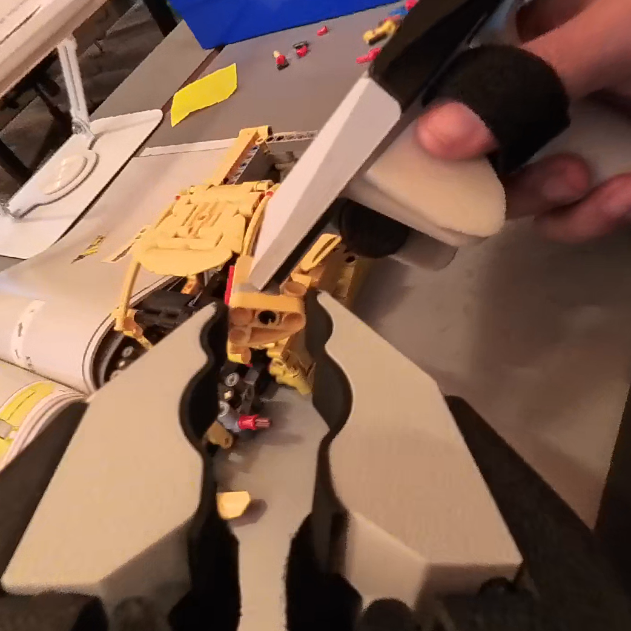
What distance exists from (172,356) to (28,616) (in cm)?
5.6

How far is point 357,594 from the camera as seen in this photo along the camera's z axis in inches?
6.85

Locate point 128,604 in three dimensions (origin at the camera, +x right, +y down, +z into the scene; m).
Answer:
(-0.024, 0.036, 0.056)

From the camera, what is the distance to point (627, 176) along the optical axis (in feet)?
0.58

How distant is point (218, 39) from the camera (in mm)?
596

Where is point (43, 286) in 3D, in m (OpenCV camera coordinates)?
(-0.204, -0.020, 0.347)

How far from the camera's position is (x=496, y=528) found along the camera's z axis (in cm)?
7.1

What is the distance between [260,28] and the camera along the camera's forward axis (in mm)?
562

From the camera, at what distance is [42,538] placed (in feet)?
0.21

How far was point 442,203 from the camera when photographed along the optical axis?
0.488ft

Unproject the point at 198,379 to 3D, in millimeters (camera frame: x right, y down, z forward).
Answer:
(-25, 14, 97)

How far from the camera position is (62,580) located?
0.191 feet

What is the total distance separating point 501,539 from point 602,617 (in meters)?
0.01

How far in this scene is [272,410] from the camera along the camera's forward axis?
24.0cm
